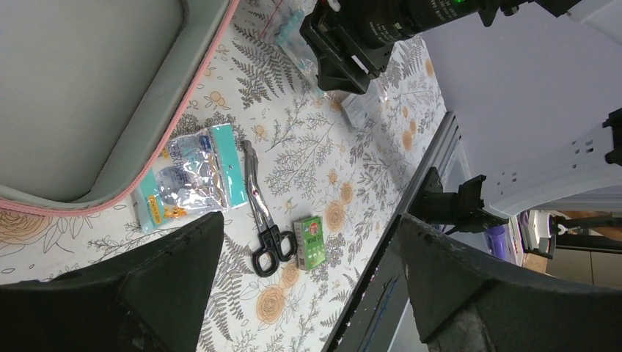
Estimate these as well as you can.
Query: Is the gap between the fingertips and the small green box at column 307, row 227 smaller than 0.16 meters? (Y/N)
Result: N.
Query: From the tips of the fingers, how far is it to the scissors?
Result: Approx. 0.210 meters.
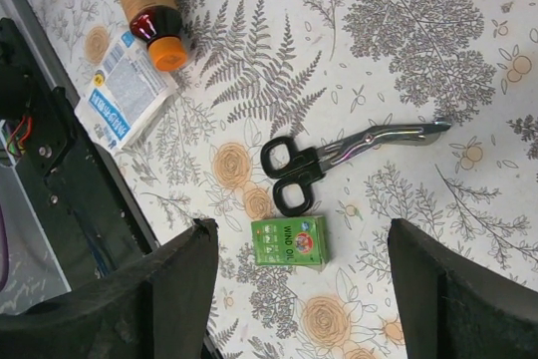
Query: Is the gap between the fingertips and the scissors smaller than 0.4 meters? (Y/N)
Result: Y.
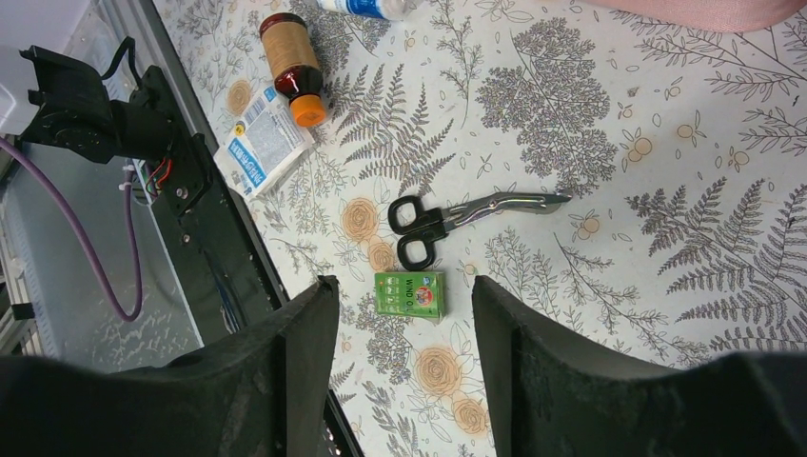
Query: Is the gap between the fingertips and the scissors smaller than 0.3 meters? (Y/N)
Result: Y.
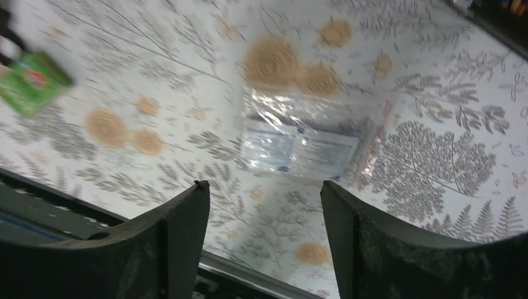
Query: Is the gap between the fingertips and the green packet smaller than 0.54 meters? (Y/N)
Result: Y.
